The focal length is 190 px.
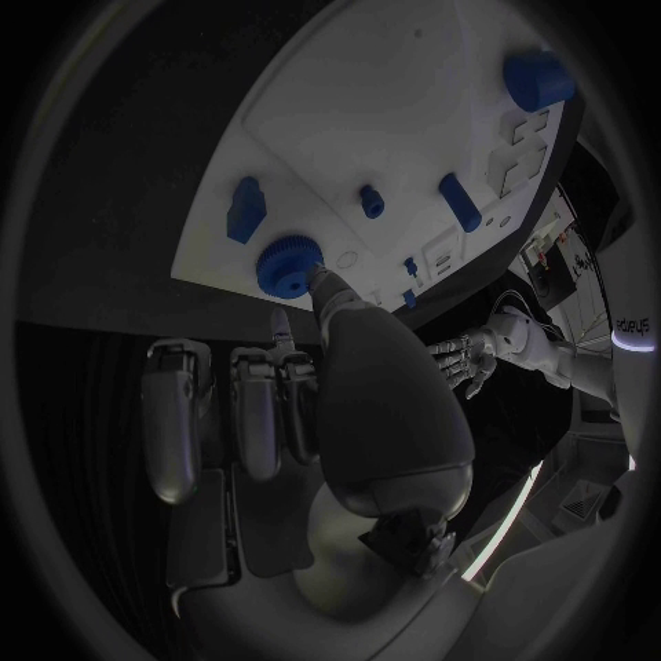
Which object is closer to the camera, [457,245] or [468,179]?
[468,179]

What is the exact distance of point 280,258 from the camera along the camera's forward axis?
5.37 inches

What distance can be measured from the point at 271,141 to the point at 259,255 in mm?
86

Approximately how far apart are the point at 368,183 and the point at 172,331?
0.246m

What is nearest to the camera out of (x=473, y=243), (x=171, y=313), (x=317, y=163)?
(x=317, y=163)

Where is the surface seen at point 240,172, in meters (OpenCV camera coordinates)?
(-0.049, -0.072, 0.084)

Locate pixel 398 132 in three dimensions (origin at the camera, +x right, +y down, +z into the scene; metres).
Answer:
(0.040, -0.088, 0.075)

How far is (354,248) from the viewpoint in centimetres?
17.7

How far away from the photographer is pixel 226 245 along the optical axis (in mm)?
122

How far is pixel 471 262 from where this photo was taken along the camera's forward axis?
314mm

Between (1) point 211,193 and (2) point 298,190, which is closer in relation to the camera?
(1) point 211,193

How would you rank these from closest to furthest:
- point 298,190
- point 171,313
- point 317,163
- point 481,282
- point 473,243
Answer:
point 317,163 < point 298,190 < point 171,313 < point 473,243 < point 481,282

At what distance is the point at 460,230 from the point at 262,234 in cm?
24.4

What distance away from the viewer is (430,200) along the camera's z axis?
0.125 meters

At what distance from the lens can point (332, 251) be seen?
0.171 metres

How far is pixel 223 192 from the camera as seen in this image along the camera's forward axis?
0.089 metres

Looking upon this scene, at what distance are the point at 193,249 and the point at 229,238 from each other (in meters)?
0.029

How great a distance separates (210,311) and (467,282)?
598 millimetres

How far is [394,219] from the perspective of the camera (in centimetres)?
13.7

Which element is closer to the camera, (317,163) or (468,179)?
(317,163)

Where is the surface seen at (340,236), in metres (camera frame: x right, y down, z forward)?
(0.013, -0.067, 0.156)

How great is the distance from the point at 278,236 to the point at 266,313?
0.112m

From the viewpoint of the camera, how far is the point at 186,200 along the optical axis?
0.086 m
